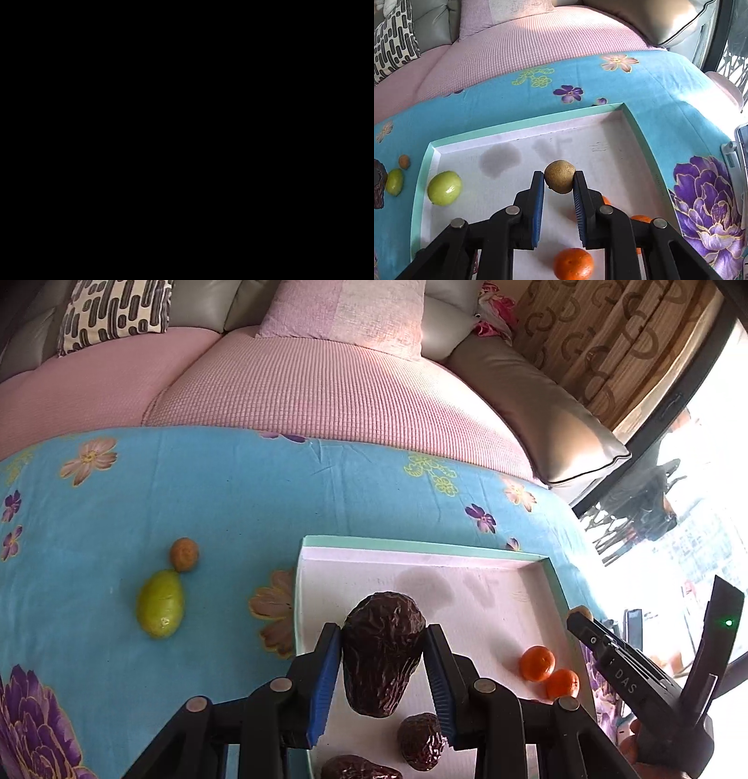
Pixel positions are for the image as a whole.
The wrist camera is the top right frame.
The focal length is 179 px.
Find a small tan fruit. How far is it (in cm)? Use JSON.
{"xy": [559, 176], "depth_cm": 11.1}
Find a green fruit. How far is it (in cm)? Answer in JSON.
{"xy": [444, 187], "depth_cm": 17.3}
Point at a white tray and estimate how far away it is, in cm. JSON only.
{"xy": [615, 146], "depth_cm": 21.5}
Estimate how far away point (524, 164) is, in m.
0.219
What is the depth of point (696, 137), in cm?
19.7
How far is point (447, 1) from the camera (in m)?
0.666
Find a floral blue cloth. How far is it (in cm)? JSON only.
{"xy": [499, 96], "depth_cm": 30.9}
